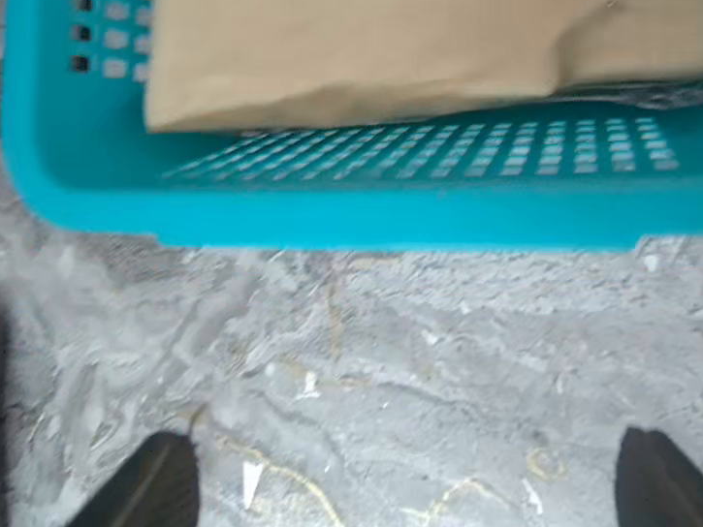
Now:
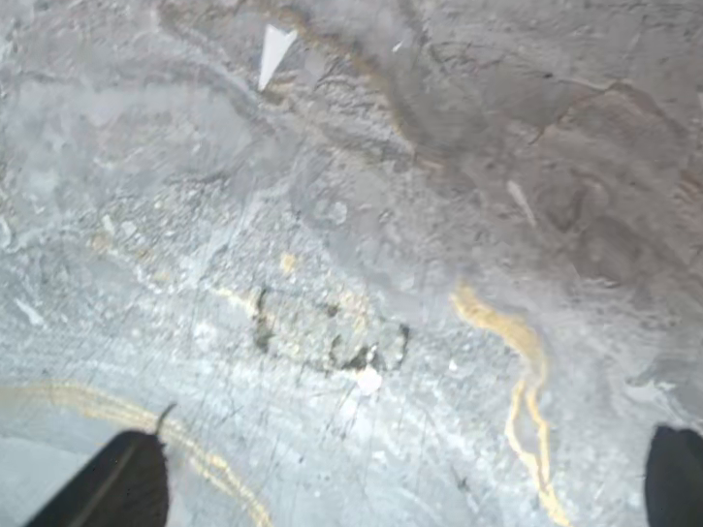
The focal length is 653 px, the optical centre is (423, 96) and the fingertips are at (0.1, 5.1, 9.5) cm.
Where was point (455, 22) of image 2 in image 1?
[360, 446]
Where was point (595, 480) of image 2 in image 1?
out of view
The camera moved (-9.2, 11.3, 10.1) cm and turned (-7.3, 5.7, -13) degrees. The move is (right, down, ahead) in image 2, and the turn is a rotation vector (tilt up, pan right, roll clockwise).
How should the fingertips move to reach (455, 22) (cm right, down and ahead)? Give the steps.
In image 1: (360, 446)
Lens distortion: small, but non-square pixels can throw off triangulation
Depth ≈ 19.0 cm
Right of the camera ≈ 0.9 cm
Down from the camera ≈ -2.0 cm
From the fingertips = (right, down, depth) − fingertips = (0.9, -2.0, 19.0) − (0.1, 5.1, 9.5) = (0.8, -7.1, 9.5) cm
Between the fingers? no
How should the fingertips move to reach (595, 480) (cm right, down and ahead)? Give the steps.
In image 1: out of view, so can't triangulate
Depth ≈ 17.8 cm
Right of the camera ≈ 4.7 cm
Down from the camera ≈ 9.8 cm
From the fingertips = (right, down, depth) − fingertips = (4.7, 9.8, 17.8) − (0.1, 5.1, 9.5) = (4.6, 4.7, 8.3) cm
Between the fingers? no
